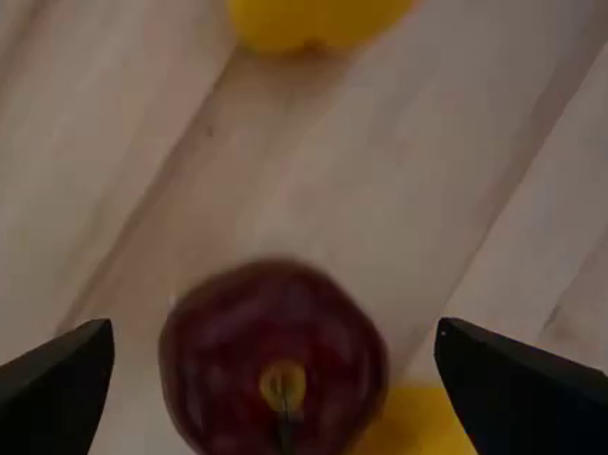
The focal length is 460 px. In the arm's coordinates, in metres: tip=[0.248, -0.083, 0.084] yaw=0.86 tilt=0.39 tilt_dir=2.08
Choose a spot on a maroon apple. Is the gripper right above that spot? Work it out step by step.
Maroon apple: at (271, 328)
Spot straight below the gripper: (255, 323)
Error right in the image ≈ 0.005 m
Error up in the image ≈ -0.001 m
Image right, in the arm's axes = (cos(yaw), sin(yaw)) = (cos(0.86), sin(0.86)) = (0.652, 0.758)
Image up, in the arm's axes = (-sin(yaw), cos(yaw)) = (-0.758, 0.652)
Move = error right × image right + error up × image up = 0.005 × (0.652, 0.758) + (-0.001) × (-0.758, 0.652) = (0.004, 0.003) m
Goal = tip + move = (0.248, -0.083) + (0.004, 0.003) = (0.252, -0.080) m
Length of the move = √(0.004² + 0.003²) = 0.005 m
Lined up (within 0.02 m)? 0.005 < 0.02, so yes
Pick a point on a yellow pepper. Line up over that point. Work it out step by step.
Yellow pepper: at (281, 26)
Spot straight below the gripper: (255, 323)
Error right in the image ≈ 0.012 m
Error up in the image ≈ 0.103 m
Image right, in the arm's axes = (cos(yaw), sin(yaw)) = (cos(0.86), sin(0.86)) = (0.652, 0.758)
Image up, in the arm's axes = (-sin(yaw), cos(yaw)) = (-0.758, 0.652)
Move = error right × image right + error up × image up = 0.012 × (0.652, 0.758) + 0.103 × (-0.758, 0.652) = (-0.070, 0.076) m
Goal = tip + move = (0.248, -0.083) + (-0.070, 0.076) = (0.178, -0.007) m
Length of the move = √((-0.070)² + 0.076²) = 0.103 m
Lined up before the move (within 0.02 m)? 0.103 ≥ 0.02, so no
